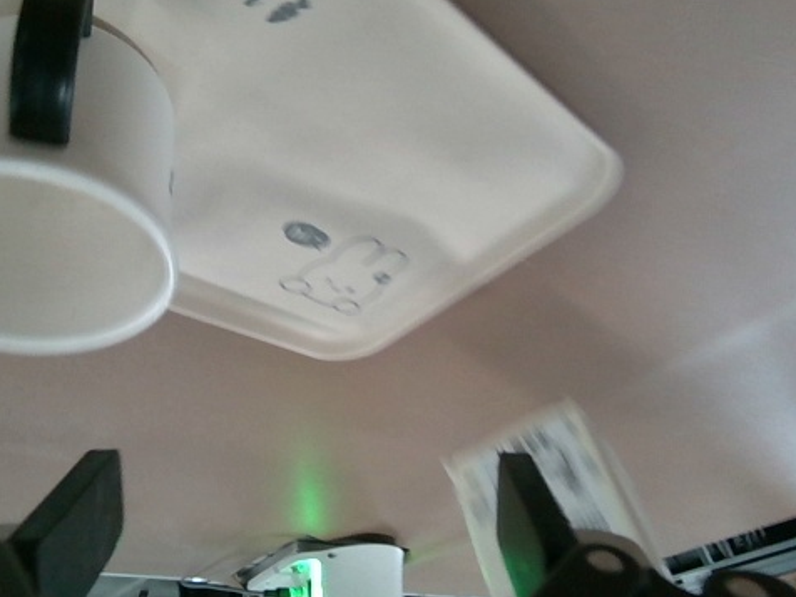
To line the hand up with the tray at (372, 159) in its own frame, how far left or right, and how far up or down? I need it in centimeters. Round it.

Move the gripper 2 cm to the right and 9 cm up.

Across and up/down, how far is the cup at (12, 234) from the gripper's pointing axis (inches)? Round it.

In the end effector's frame, pointing the fingers straight at the cup at (12, 234) calls for a shift of 5 in to the left and 2 in up.

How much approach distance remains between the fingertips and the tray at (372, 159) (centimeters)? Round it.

About 15 cm, forward only.

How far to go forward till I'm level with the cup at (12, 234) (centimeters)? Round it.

It's 8 cm.

